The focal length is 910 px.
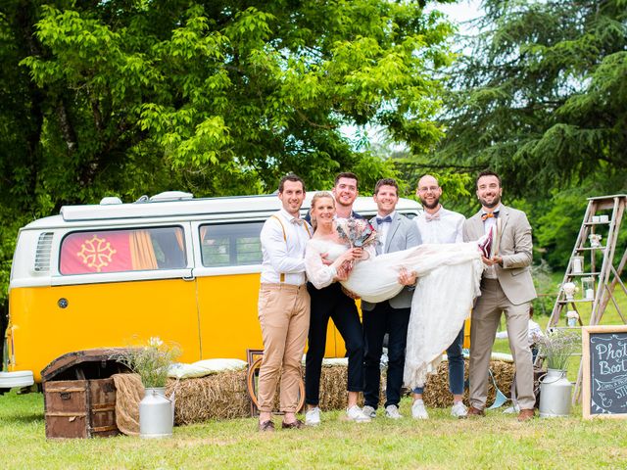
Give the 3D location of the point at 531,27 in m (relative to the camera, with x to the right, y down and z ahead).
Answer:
(6.01, -5.71, 25.17)

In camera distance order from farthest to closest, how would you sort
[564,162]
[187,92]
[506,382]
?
[564,162] → [187,92] → [506,382]

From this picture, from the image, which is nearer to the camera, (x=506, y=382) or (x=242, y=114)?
(x=506, y=382)

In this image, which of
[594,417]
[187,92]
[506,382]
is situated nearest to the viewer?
[594,417]

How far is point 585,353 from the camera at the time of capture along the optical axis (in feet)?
25.2

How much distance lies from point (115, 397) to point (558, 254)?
3810 centimetres

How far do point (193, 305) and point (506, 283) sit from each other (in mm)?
3715

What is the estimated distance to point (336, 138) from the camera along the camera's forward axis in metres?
14.6

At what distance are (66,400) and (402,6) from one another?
1034 centimetres

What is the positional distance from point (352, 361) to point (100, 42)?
7.44m

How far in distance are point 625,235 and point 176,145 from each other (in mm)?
26510

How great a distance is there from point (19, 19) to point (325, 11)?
509cm

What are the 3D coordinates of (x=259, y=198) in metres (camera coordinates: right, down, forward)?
(-0.60, -0.41, 10.10)

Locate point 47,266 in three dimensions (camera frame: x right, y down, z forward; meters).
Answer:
(-2.84, 0.34, 9.75)

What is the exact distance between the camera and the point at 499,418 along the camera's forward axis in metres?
7.54

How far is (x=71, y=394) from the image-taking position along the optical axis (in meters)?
7.80

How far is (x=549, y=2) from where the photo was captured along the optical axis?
26.2m

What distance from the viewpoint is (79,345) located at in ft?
31.8

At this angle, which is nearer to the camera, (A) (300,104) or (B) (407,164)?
(A) (300,104)

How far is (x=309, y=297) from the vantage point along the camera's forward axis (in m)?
7.27

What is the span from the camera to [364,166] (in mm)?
14539

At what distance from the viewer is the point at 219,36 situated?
1301cm

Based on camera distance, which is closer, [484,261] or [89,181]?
[484,261]
